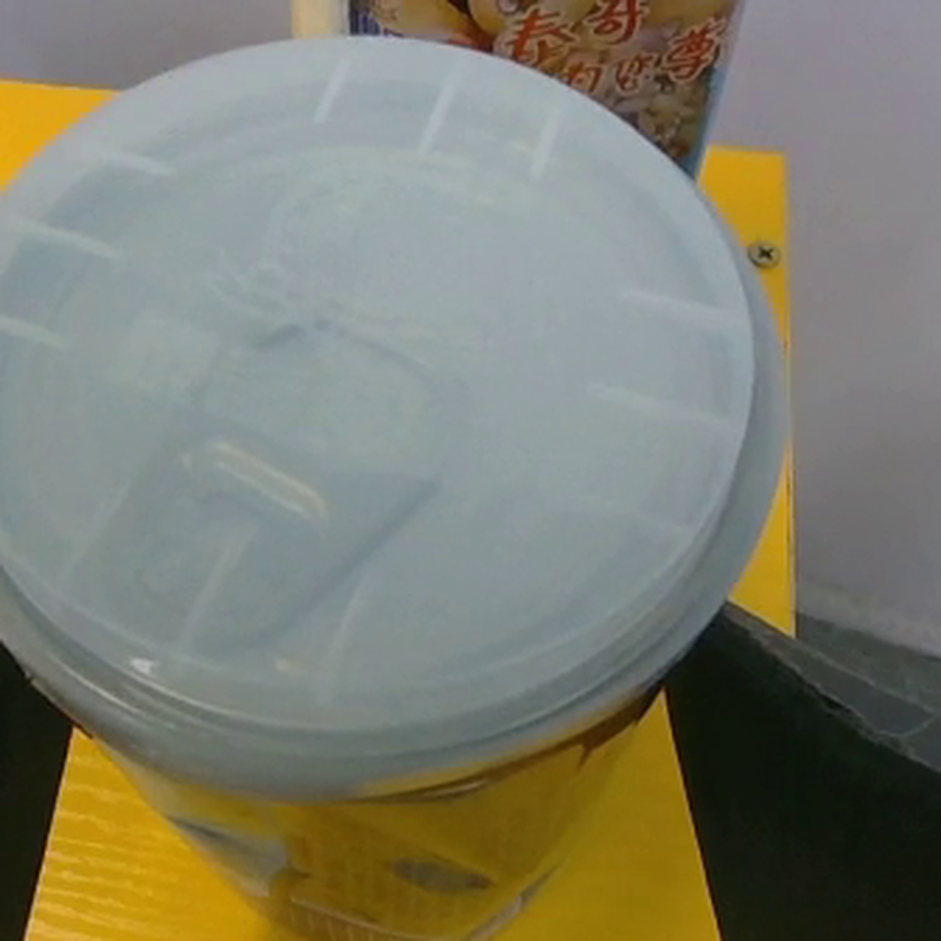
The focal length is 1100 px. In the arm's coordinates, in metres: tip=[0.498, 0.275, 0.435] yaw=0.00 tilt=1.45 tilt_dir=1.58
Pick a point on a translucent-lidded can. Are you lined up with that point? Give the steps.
Translucent-lidded can: pixel (354, 396)
Going straight down, the gripper lands at: (367, 619)
Error right in the image ≈ 0.001 m
Error up in the image ≈ -0.015 m, after correcting for the viewing angle (in raw pixels, the point is above the landing spot)
Image right, in the arm's axes = (cos(yaw), sin(yaw)) = (cos(0.00), sin(0.00)) = (1.000, 0.000)
Image up, in the arm's axes = (-sin(yaw), cos(yaw)) = (0.000, 1.000)
Move = error right × image right + error up × image up = 0.001 × (1.000, 0.000) + (-0.015) × (0.000, 1.000) = (0.001, -0.015) m
New position = tip + move = (0.498, 0.275) + (0.001, -0.015) = (0.499, 0.260) m
Length of the move = √(0.001² + (-0.015)²) = 0.015 m
Lined up (within 0.02 m)? 0.015 < 0.02, so yes
